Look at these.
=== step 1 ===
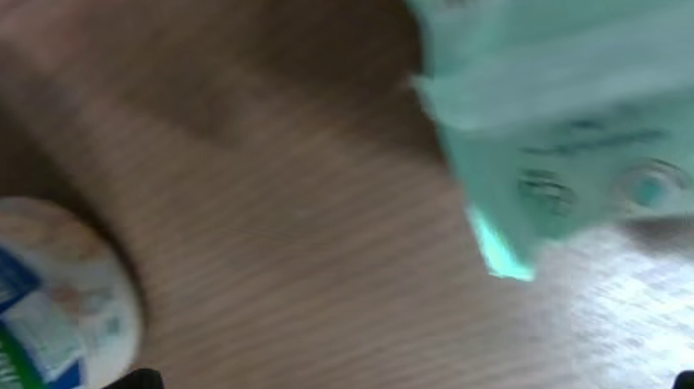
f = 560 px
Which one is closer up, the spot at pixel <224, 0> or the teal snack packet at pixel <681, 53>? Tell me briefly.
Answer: That's the teal snack packet at pixel <681, 53>.
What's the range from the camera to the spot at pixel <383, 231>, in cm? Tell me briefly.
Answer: Roughly 13.5 centimetres.
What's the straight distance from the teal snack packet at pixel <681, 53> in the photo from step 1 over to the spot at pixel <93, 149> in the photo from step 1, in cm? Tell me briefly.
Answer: Straight line: 14.4 centimetres.
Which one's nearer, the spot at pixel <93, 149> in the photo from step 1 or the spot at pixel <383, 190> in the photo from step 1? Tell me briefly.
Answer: Should be the spot at pixel <383, 190> in the photo from step 1.
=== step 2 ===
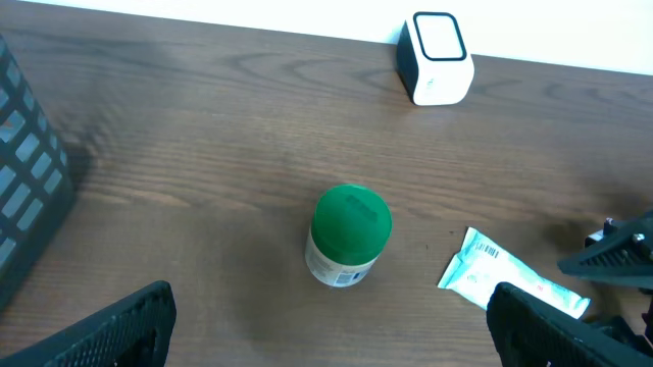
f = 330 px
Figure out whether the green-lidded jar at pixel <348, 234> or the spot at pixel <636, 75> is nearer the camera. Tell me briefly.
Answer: The closer one is the green-lidded jar at pixel <348, 234>.
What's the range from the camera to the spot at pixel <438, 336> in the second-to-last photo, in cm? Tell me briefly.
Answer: 13.9 centimetres or so.
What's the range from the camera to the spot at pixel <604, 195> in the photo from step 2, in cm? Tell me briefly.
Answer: About 44.7 centimetres from the camera.
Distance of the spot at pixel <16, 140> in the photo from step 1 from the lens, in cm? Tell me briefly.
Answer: About 17.0 centimetres from the camera.
